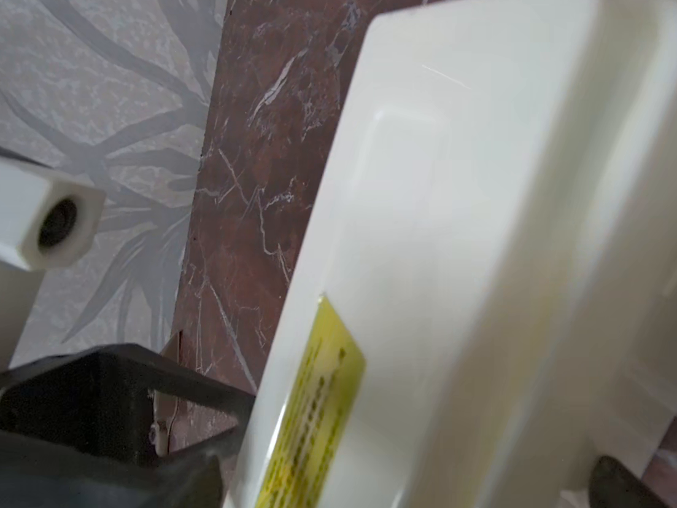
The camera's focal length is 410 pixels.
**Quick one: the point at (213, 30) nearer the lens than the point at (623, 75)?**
no

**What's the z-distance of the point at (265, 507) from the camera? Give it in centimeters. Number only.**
12

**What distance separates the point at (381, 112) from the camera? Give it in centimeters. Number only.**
10

